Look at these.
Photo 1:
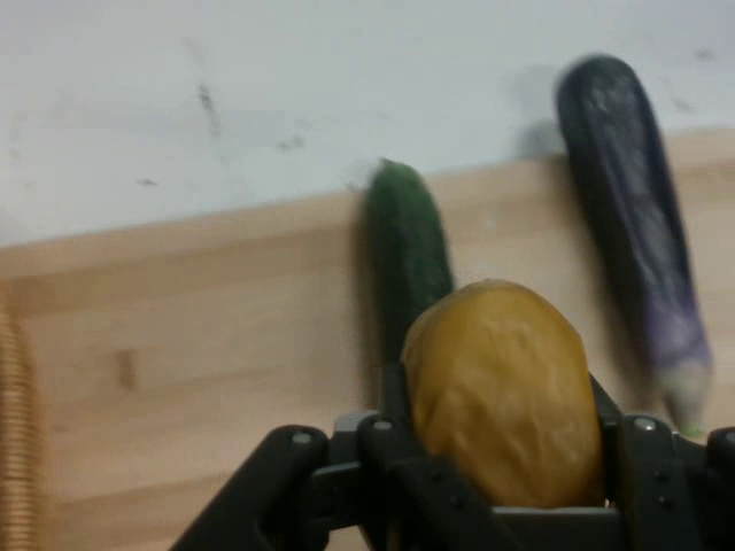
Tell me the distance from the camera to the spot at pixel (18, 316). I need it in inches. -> Estimated at 14.0 inches.
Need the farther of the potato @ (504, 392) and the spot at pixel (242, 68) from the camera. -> I think the spot at pixel (242, 68).
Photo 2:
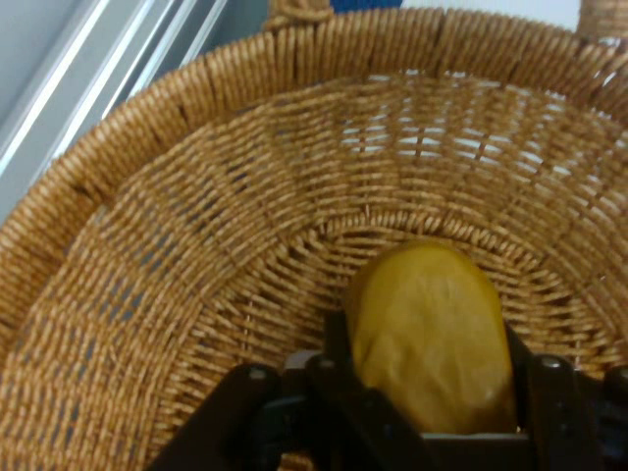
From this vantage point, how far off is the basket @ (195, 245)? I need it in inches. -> Estimated at 8.9 inches.
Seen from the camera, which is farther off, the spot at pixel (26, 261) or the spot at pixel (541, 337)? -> The spot at pixel (541, 337), by depth.
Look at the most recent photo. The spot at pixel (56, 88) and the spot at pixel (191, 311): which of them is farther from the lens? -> I think the spot at pixel (56, 88).
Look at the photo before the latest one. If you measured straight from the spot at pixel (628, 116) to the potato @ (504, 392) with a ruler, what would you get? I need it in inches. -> Roughly 9.5 inches.
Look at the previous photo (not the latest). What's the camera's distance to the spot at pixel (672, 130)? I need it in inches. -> The depth is 15.0 inches.
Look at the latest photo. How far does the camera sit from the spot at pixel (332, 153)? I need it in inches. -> About 8.8 inches.
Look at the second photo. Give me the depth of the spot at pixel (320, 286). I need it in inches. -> I'd say 9.3 inches.
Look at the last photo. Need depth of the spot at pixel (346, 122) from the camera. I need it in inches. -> Around 8.5 inches.
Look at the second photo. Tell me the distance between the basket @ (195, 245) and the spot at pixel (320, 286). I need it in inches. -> Roughly 2.0 inches.
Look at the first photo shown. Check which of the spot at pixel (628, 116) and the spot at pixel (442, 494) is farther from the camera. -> The spot at pixel (628, 116) sits farther back.
